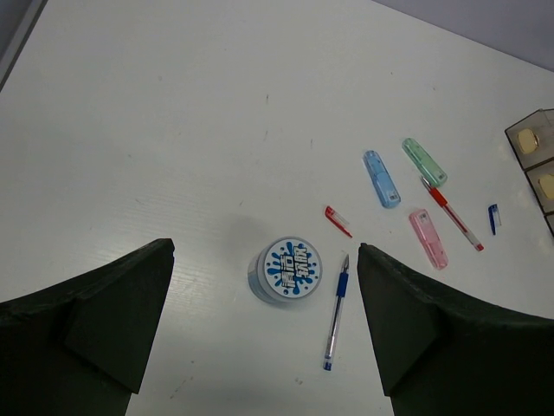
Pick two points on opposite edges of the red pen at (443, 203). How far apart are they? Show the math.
Real size ≈ 13.6 cm
Edge pixels: (422, 176), (480, 250)
Size in pixels = √((480 - 422)² + (250 - 176)²) = 94 px
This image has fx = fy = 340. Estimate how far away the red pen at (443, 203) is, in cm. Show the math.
Depth = focal length × real size / size in pixels = 340 × 13.6 / 94 = 49.2 cm
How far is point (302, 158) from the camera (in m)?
0.46
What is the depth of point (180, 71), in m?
0.44
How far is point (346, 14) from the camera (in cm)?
55.7
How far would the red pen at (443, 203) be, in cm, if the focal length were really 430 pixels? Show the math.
Depth = focal length × real size / size in pixels = 430 × 13.6 / 94 = 62.2 cm
